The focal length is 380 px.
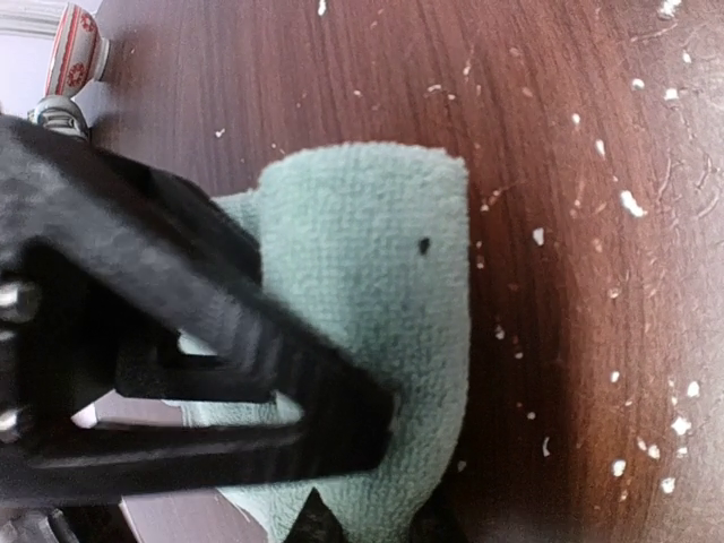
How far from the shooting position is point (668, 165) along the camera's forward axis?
56mm

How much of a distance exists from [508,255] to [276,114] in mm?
92

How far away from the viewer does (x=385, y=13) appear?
90mm

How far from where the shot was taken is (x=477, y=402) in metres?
0.087

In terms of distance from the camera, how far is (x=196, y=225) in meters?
0.091

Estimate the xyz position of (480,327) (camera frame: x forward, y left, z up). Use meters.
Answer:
(0.085, -0.025, -0.010)

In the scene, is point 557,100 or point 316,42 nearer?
point 557,100

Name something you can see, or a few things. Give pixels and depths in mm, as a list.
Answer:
- mug (75, 51): 238 mm
- mint green towel (379, 283): 70 mm

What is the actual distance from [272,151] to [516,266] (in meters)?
0.090

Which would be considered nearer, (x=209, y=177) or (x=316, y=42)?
(x=316, y=42)

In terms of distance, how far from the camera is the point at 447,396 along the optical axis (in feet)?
0.236

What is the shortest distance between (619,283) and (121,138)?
0.314 m

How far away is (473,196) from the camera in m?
0.083

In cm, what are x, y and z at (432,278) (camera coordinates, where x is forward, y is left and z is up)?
(7.1, -1.1, 0.1)

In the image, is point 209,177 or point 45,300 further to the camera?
point 209,177

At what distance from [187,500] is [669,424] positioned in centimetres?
28.2

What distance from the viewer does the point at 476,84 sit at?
0.257 ft

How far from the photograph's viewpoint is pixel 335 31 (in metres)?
0.103
